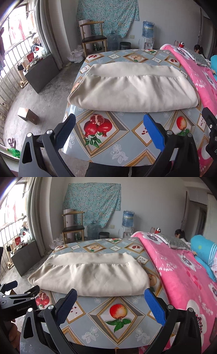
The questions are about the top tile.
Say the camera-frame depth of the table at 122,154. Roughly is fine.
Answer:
Approximately 7 in
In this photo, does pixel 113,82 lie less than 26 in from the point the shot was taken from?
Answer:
Yes
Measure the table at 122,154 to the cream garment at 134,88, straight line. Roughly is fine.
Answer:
Approximately 8 in
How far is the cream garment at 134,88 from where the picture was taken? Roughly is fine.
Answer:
Approximately 11 in
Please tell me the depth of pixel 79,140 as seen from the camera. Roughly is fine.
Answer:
Approximately 8 in
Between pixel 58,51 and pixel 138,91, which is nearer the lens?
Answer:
Pixel 138,91
